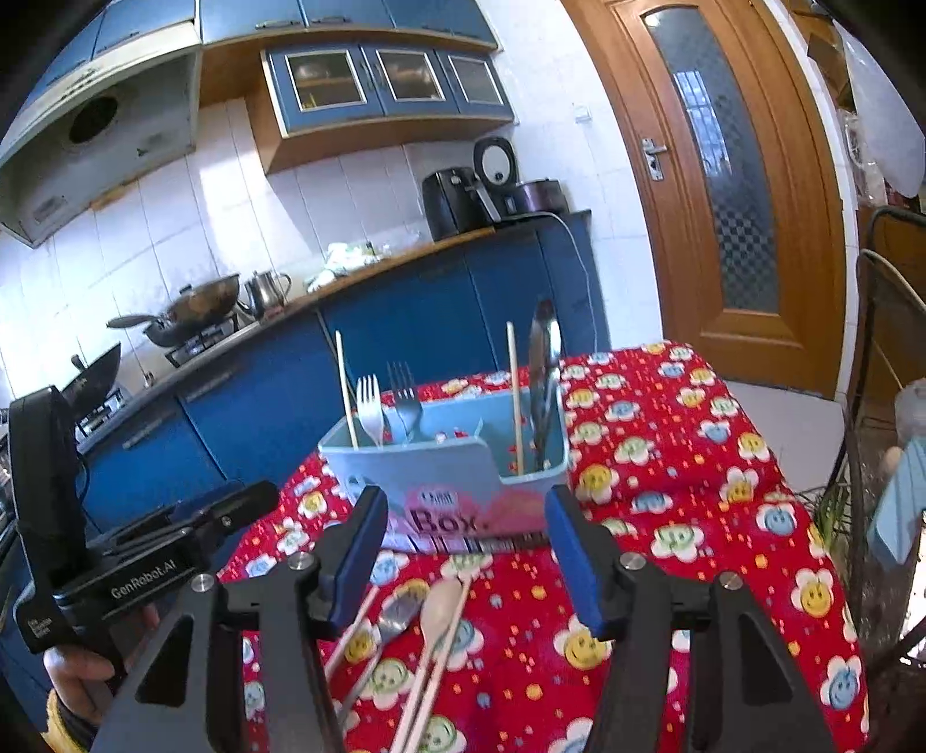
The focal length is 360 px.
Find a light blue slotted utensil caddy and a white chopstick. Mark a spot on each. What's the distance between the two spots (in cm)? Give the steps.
Light blue slotted utensil caddy: pixel (455, 492), depth ≈ 24.5 cm
White chopstick: pixel (515, 401), depth ≈ 26.5 cm
Offset in the image plane ≈ 7.9 cm
Depth offset = 26.5 − 24.5 = 2.0 cm
Total distance = √(offset in the image plane² + depth offset²) = √(7.9² + 2.0²) = 8.1 cm
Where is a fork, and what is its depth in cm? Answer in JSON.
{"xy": [368, 385], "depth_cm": 31.7}
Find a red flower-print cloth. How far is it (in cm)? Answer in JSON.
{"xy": [670, 464], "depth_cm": 27.6}
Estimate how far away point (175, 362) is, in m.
0.733
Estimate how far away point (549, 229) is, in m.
1.219
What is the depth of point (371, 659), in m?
0.198
